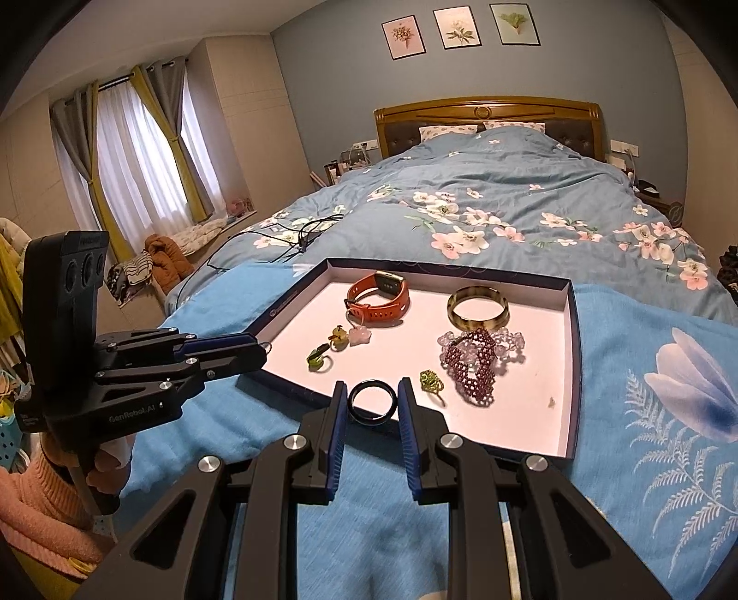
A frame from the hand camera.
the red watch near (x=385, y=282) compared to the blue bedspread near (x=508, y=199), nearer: The red watch
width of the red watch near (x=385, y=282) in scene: 7.0 cm
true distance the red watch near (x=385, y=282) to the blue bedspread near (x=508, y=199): 74.8 cm
